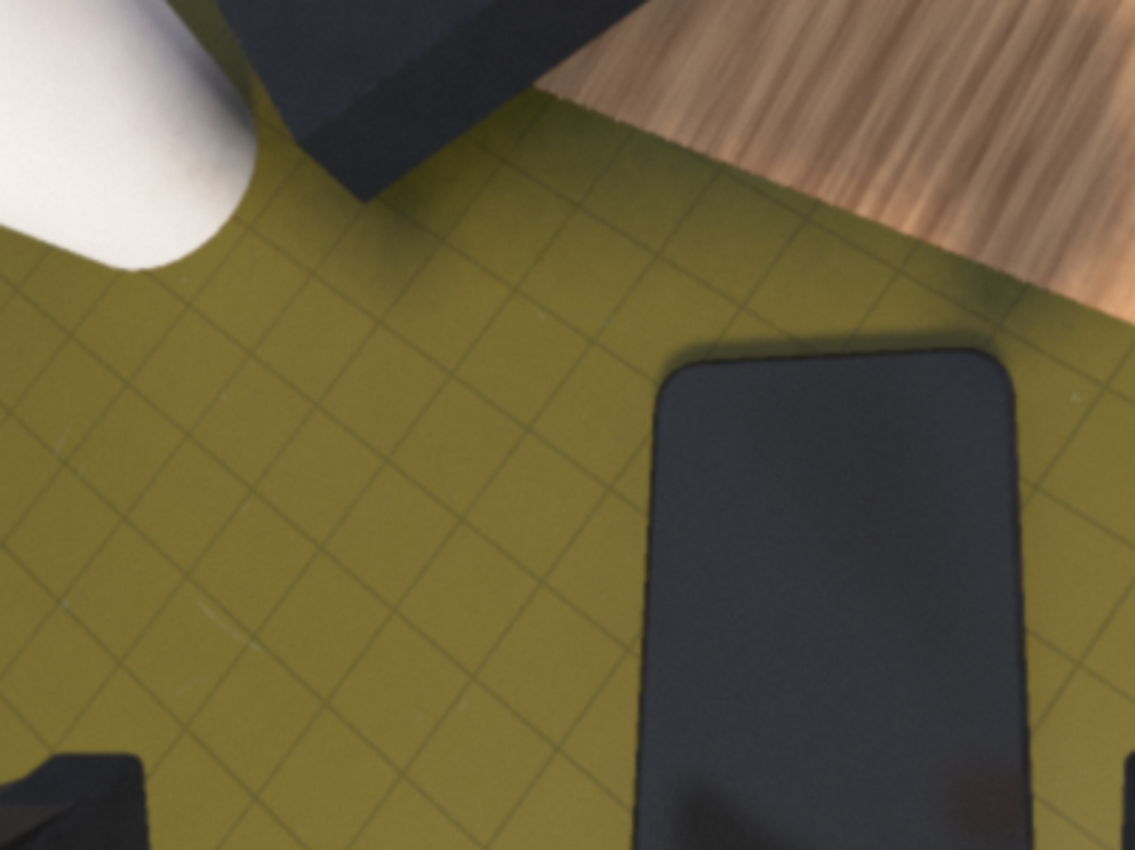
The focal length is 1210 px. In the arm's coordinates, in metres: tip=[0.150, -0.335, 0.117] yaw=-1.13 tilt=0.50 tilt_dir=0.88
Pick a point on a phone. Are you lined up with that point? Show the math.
Phone: pixel (834, 777)
Going straight down, the gripper lands at: (805, 810)
Error right in the image ≈ 0.005 m
Error up in the image ≈ 0.005 m
Image right, in the arm's axes = (cos(yaw), sin(yaw)) = (cos(-1.13), sin(-1.13)) = (0.427, -0.904)
Image up, in the arm's axes = (-sin(yaw), cos(yaw)) = (0.904, 0.427)
Move = error right × image right + error up × image up = 0.005 × (0.427, -0.904) + 0.005 × (0.904, 0.427) = (0.007, -0.002) m
Goal = tip + move = (0.150, -0.335) + (0.007, -0.002) = (0.157, -0.337) m
Length of the move = √(0.007² + (-0.002)²) = 0.007 m
Lined up (within 0.02 m)? 0.007 < 0.02, so yes
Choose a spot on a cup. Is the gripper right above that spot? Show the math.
Cup: pixel (12, 63)
Going straight down, the gripper lands at: (805, 810)
Error right in the image ≈ -0.134 m
Error up in the image ≈ 0.132 m
Image right, in the arm's axes = (cos(yaw), sin(yaw)) = (cos(-1.13), sin(-1.13)) = (0.427, -0.904)
Image up, in the arm's axes = (-sin(yaw), cos(yaw)) = (0.904, 0.427)
Move = error right × image right + error up × image up = -0.134 × (0.427, -0.904) + 0.132 × (0.904, 0.427) = (0.062, 0.178) m
Goal = tip + move = (0.150, -0.335) + (0.062, 0.178) = (0.212, -0.157) m
Length of the move = √(0.062² + 0.178²) = 0.188 m
Lined up (within 0.02 m)? 0.188 ≥ 0.02, so no
